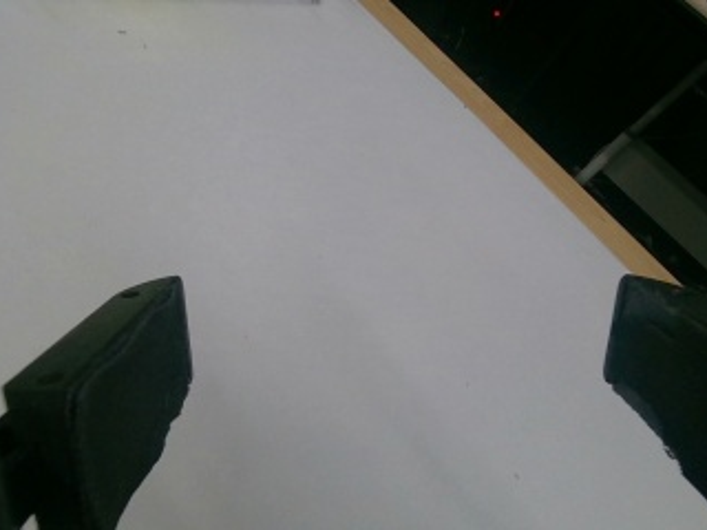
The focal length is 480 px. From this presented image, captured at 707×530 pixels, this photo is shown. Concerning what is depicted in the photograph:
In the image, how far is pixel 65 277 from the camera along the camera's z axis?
18.1 centimetres

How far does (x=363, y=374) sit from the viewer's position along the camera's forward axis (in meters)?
0.21

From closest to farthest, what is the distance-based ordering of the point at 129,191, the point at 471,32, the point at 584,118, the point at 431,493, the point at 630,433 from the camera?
the point at 431,493 → the point at 129,191 → the point at 630,433 → the point at 584,118 → the point at 471,32

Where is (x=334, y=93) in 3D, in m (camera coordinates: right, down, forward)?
(-0.013, -0.119, 0.335)

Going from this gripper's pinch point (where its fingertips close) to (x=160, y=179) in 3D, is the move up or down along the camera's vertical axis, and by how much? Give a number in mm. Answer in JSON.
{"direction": "up", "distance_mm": 47}

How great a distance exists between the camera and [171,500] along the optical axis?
0.15 meters

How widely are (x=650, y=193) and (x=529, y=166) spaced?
1286 mm

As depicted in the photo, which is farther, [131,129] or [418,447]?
[131,129]

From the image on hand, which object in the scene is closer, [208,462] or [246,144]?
[208,462]

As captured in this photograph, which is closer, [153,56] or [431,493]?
[431,493]

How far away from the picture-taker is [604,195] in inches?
61.24

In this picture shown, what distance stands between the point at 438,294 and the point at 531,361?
6.3 cm

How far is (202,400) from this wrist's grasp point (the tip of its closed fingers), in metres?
0.10

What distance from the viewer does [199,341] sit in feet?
0.62

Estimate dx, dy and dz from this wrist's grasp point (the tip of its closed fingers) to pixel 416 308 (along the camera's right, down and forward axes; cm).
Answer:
(2.3, 1.6, 13.7)

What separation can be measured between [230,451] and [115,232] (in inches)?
4.02

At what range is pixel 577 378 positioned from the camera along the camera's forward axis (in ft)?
0.89

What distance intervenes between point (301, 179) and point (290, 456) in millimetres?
149

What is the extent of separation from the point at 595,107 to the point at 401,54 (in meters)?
1.29

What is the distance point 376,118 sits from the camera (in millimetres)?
340

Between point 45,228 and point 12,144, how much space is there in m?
0.05

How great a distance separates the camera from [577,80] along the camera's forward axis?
1.45 metres

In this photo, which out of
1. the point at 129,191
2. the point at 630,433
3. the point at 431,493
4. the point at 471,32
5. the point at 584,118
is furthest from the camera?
the point at 471,32

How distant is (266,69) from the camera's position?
317mm

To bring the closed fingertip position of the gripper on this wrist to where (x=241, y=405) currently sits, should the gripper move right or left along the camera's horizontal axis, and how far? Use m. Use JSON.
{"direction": "left", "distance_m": 0.051}

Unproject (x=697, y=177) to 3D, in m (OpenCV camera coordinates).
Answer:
(1.001, -0.254, 1.386)

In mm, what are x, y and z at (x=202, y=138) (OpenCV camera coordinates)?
(-80, -68, 255)
